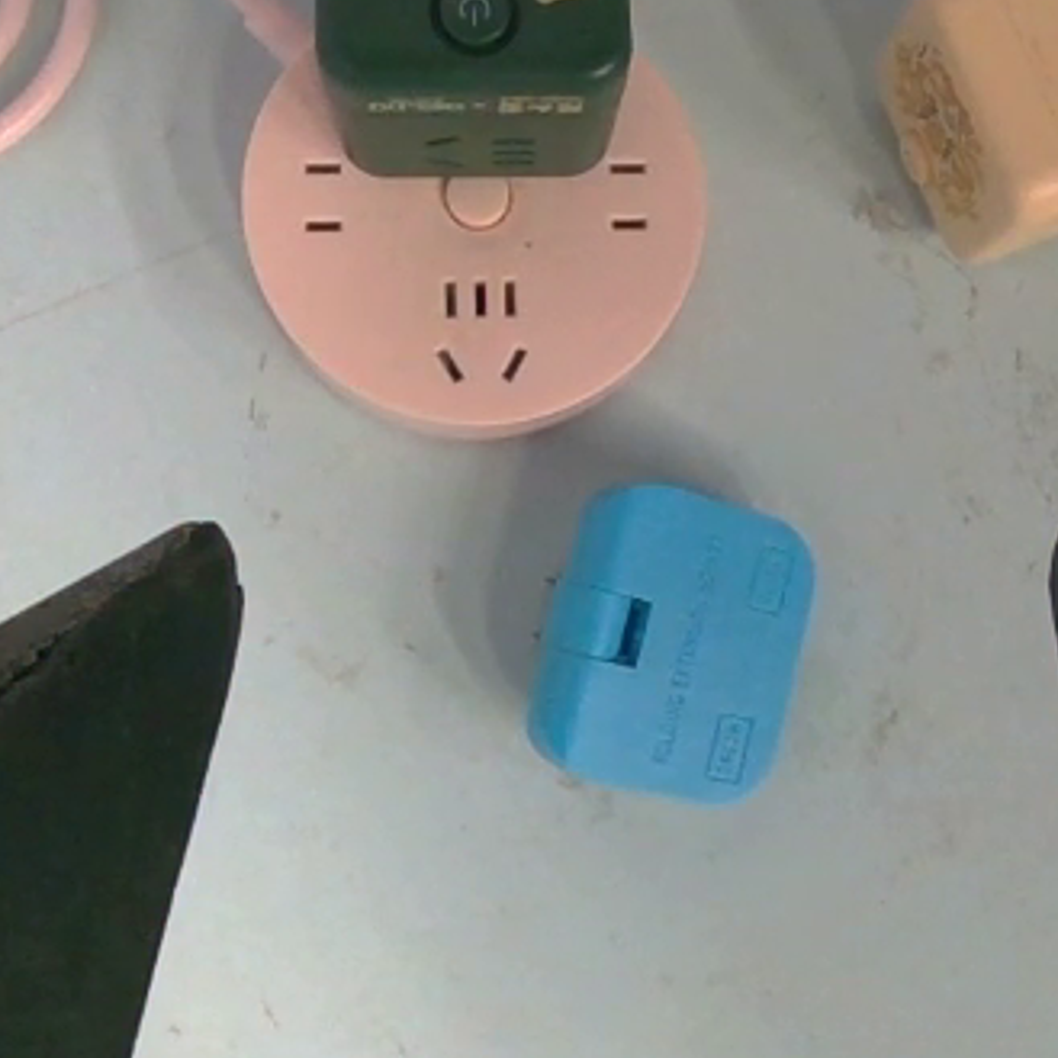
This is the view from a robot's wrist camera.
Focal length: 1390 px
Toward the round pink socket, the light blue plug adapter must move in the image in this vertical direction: up.
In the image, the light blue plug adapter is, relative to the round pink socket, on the right.
